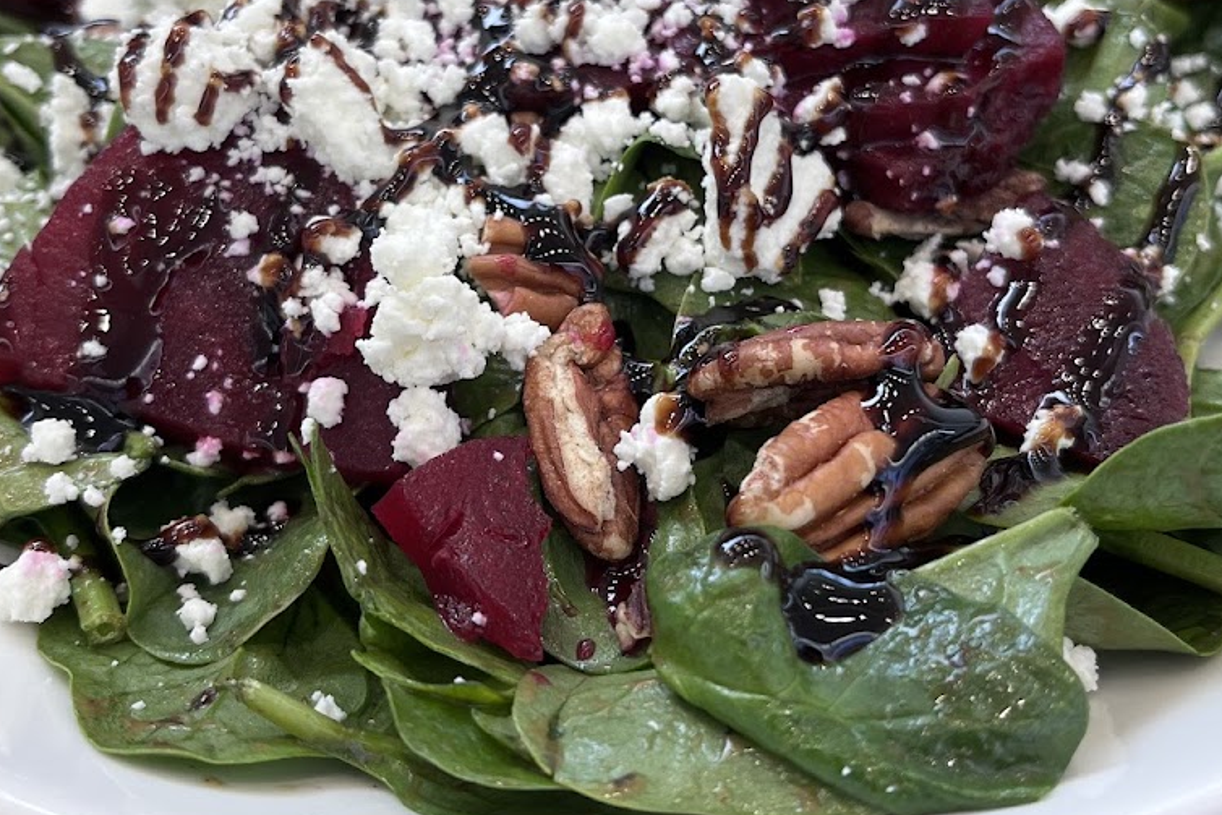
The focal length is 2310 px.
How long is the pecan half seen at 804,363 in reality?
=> approx. 1.2 inches
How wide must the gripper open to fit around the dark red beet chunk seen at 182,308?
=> approx. 1.5 inches
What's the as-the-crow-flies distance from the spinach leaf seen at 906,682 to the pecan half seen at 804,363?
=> approx. 1.8 inches
